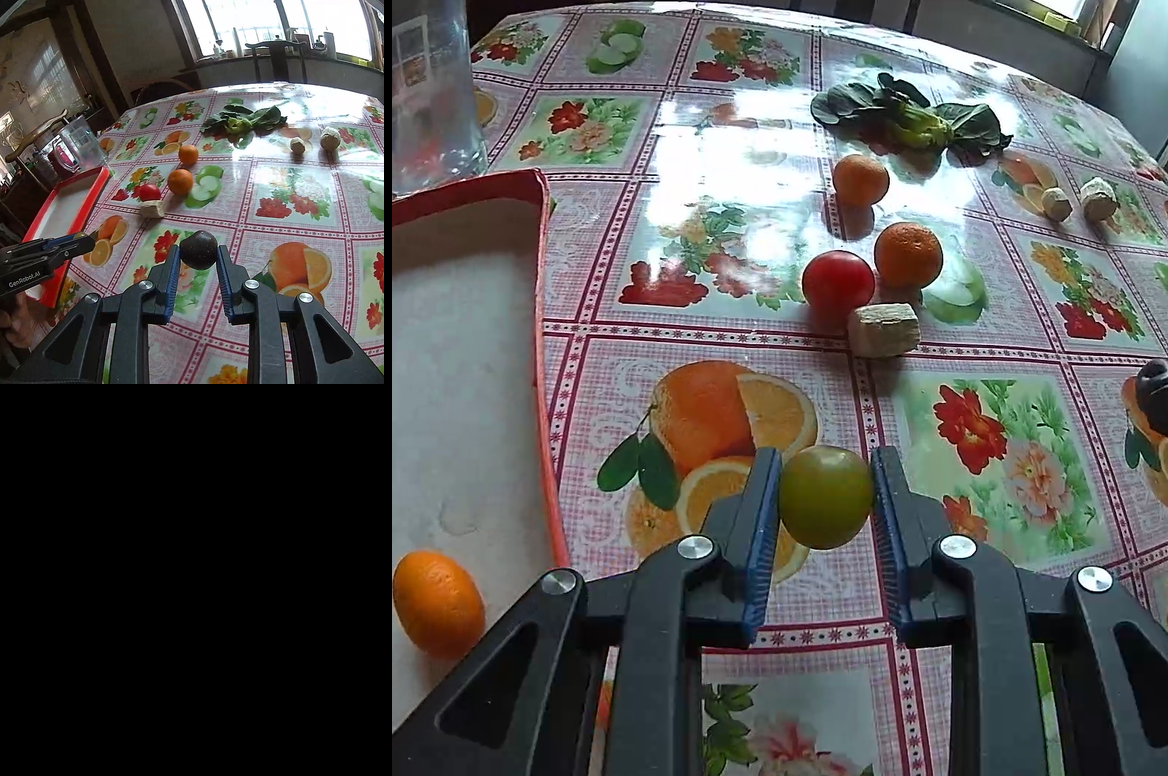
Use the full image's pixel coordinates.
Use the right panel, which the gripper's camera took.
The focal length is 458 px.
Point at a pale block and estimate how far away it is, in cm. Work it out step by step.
Position in the image: (885, 328)
Edges: (847, 333), (918, 328)
Apparent span = √((918 - 847)² + (333 - 328)²) = 71 px
True span ≈ 3.1 cm
Depth = focal length · true span / apparent span = 458 · 3.1 / 71 = 20.0 cm
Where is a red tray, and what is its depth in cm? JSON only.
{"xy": [439, 350], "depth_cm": 15.3}
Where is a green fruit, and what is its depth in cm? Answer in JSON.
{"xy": [825, 496], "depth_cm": 10.9}
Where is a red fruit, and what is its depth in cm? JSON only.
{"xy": [838, 282], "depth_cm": 19.9}
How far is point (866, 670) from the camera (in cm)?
12.3
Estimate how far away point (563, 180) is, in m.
0.244
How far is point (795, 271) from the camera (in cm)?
23.1
